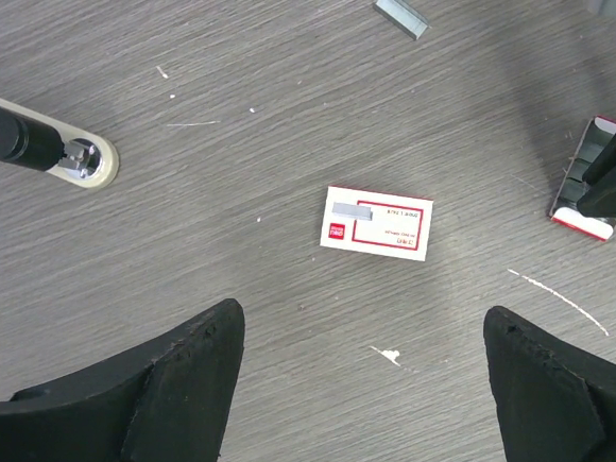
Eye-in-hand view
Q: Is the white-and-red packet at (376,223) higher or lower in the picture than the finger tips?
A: Higher
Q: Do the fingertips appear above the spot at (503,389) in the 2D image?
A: Yes
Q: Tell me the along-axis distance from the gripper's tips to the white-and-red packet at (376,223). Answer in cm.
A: Approx. 12.3 cm
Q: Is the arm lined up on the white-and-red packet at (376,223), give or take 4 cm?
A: No
